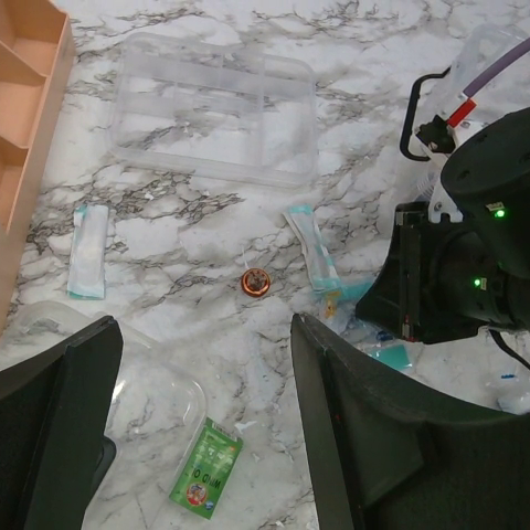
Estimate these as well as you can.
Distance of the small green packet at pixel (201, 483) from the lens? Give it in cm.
Roughly 31.2 cm.

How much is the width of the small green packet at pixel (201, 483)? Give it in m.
0.032 m or so.

